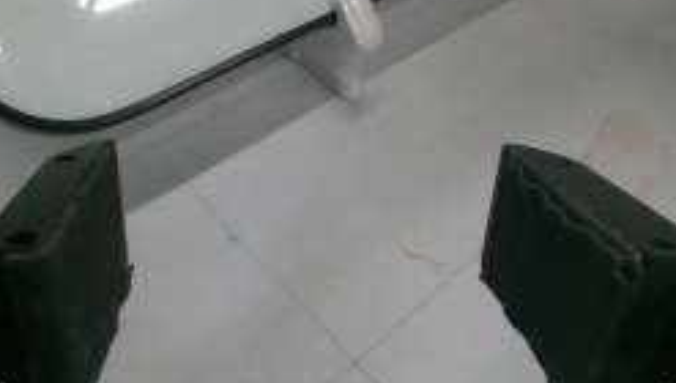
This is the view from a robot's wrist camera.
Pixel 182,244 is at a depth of 16.6 cm.
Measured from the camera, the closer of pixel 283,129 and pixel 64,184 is pixel 64,184.
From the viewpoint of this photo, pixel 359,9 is 19.7 cm away.
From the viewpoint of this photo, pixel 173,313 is 15.3 cm away.
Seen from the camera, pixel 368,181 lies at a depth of 19.8 cm.
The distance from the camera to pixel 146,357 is 14.3 cm.
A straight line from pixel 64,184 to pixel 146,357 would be 7.0 cm long.
